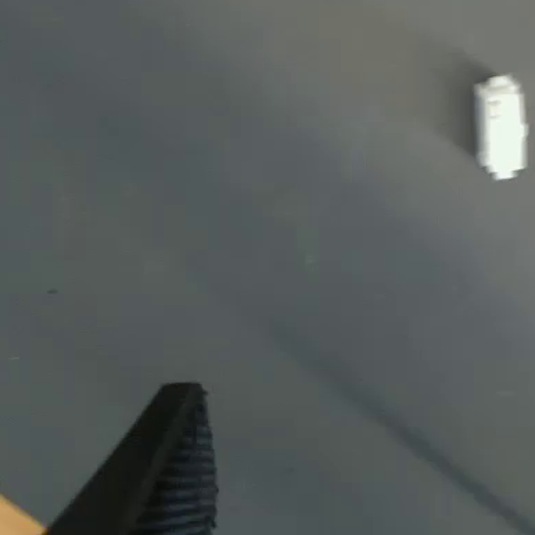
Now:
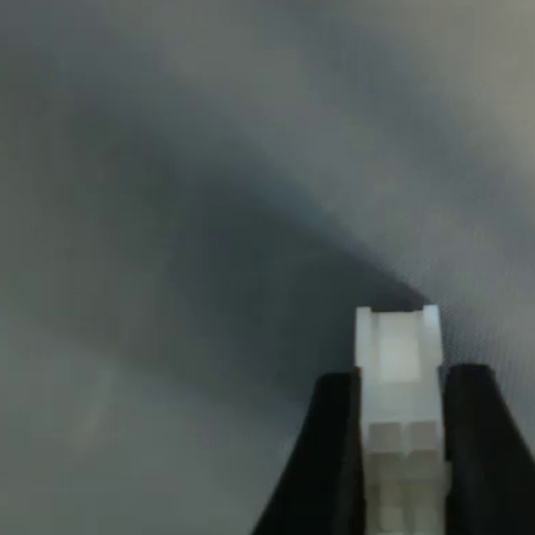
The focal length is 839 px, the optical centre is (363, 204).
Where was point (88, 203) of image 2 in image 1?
[354, 51]
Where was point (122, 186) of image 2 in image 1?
[370, 41]
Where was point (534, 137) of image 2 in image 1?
out of view
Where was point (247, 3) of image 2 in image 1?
out of view
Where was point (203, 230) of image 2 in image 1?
[405, 60]
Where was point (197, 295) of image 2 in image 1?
[403, 94]
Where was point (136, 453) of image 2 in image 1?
[374, 183]
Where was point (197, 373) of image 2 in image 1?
[403, 135]
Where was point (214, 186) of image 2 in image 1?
[410, 37]
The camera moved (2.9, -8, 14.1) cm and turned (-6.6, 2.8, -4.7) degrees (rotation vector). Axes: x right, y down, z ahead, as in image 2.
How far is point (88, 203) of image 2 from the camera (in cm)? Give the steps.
Match in image 1: (354, 51)
Lens distortion: small
With the camera's turn undone = (354, 51) rotated by (6.6, -2.8, 4.7) degrees = (329, -54)
Shift in y = -54 − 203 = -257 px
Pixels from centre = -54 − 204 = -258 px
Depth = (focal length × move down − pixels from centre × move ahead) / shift = (839 × (-8) − (-258) × 14.1) / (-257) = (-6712 − (-3637.8)) / (-257) = -3074.2 / (-257) = 12.0 cm
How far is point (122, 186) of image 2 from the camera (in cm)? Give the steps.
Match in image 1: (370, 41)
Lens distortion: small
With the camera's turn undone = (370, 41) rotated by (6.6, -2.8, 4.7) degrees = (346, -63)
Shift in y = -63 − 186 = -249 px
Pixels from centre = -63 − 204 = -267 px
Depth = (focal length × move down − pixels from centre × move ahead) / shift = (839 × (-8) − (-267) × 14.1) / (-249) = (-6712 − (-3764.7)) / (-249) = -2947.3 / (-249) = 11.8 cm
